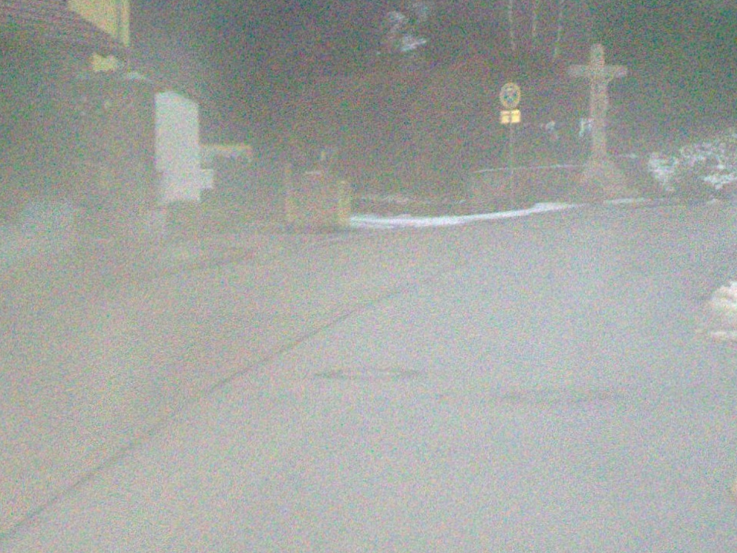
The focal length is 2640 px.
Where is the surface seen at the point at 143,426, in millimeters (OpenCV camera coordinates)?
(-1269, 835, 14866)

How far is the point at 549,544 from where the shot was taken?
10.5 meters

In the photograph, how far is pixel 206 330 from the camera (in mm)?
21517

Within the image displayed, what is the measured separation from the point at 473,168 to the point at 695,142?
6.24 meters

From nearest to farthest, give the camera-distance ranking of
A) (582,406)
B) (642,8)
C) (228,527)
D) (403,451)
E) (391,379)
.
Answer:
(228,527) → (403,451) → (582,406) → (391,379) → (642,8)

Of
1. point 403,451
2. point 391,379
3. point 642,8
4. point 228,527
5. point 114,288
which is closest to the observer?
point 228,527

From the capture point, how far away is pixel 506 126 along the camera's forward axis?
66454 mm

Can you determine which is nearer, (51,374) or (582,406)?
(582,406)

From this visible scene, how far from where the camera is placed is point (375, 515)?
11.4 metres

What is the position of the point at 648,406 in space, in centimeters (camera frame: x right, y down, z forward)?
(162, 75, 1537)

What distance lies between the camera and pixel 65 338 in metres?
21.1

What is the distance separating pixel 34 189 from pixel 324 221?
79.9ft

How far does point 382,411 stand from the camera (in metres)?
15.2

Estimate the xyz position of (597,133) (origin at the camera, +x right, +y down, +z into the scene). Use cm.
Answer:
(566, -352, 6536)

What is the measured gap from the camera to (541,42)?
219 ft

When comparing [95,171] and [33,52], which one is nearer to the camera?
[33,52]

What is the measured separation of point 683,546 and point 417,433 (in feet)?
13.4

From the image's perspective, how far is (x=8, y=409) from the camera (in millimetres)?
15824

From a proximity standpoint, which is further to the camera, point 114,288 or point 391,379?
point 114,288

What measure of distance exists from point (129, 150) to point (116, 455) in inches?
1092

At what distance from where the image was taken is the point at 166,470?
12.9 m

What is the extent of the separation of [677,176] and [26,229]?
34.5 meters

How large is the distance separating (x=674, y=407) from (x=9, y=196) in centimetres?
1639
